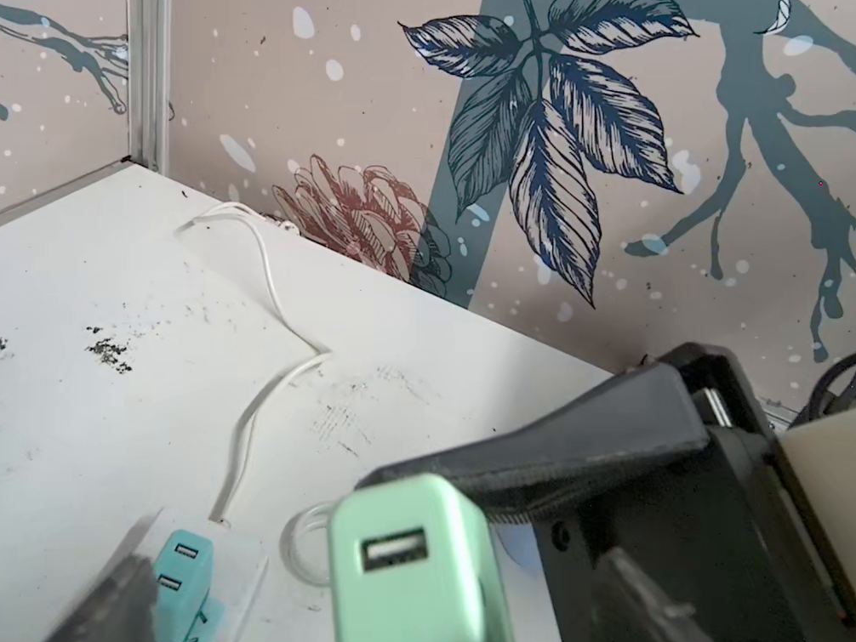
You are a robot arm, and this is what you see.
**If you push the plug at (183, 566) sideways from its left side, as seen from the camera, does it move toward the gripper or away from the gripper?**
toward the gripper

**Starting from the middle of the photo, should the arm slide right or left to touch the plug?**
left

